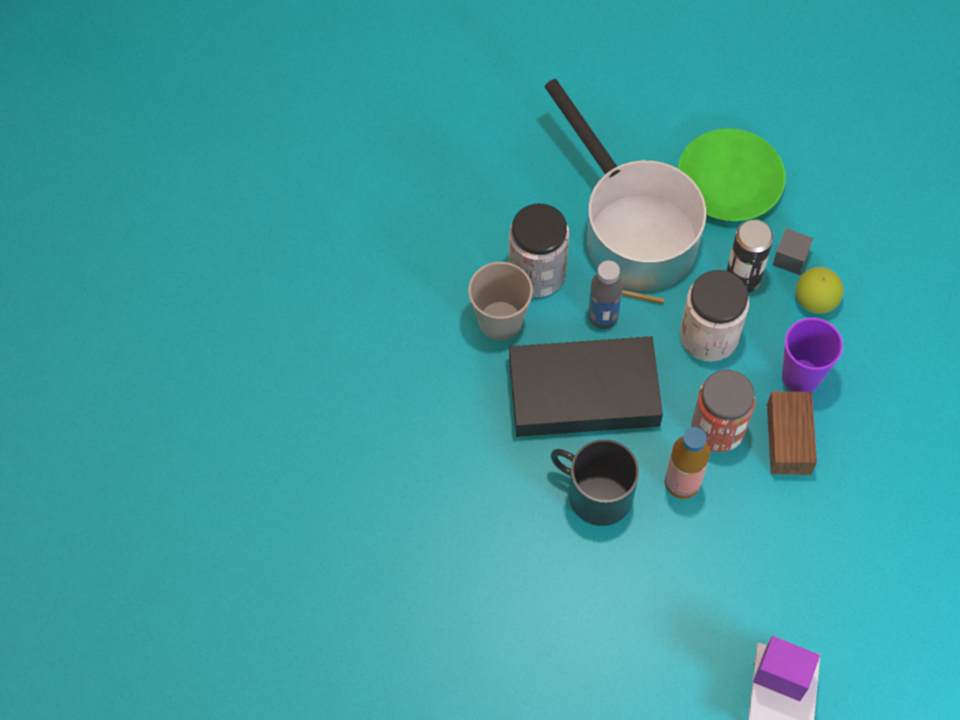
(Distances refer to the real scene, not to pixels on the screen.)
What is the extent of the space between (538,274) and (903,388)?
0.550 m

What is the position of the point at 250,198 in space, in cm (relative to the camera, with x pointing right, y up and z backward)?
(-35.0, 24.6, -257.7)

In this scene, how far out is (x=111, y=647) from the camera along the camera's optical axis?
2279mm

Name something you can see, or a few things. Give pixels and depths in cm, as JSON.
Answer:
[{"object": "bottle", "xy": [687, 464], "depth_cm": 225.5}]

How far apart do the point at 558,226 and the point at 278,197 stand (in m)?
0.462

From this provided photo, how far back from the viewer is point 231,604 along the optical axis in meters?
2.304

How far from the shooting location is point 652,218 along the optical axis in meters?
2.551

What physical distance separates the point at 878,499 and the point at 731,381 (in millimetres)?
276

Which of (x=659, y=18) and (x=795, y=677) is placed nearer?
(x=795, y=677)

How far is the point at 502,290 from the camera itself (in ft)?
8.098

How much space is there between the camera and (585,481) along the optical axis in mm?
2371

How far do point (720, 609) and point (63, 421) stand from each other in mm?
964

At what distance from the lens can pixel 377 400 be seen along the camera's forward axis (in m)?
2.431

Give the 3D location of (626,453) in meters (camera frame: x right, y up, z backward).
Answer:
(0.199, -0.127, -2.304)

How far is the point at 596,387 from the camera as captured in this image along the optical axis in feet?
7.843

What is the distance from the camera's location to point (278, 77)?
2.671m

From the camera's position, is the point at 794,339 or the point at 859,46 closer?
the point at 794,339

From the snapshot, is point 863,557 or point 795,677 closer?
point 795,677
